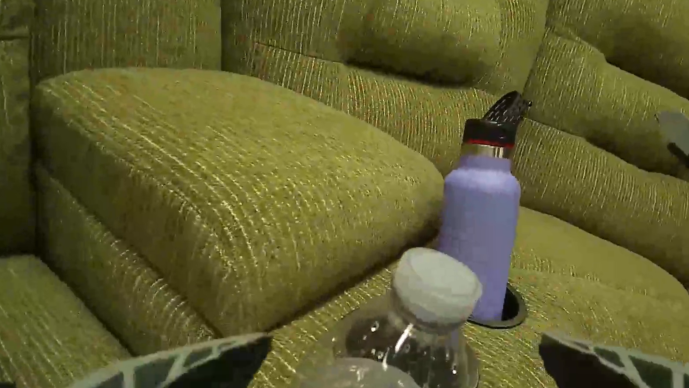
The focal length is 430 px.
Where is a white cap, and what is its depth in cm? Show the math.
Pixel: (438, 288)
Endpoints: (396, 269), (474, 308)
Apparent span = √((474 - 396)² + (308 - 269)²) = 87 px
Real span ≈ 2.6 cm
Distance = focal length × real span / apparent span = 430 × 2.6 / 87 = 12.9 cm
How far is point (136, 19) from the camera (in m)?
0.495
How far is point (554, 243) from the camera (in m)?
0.782
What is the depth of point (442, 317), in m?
0.126
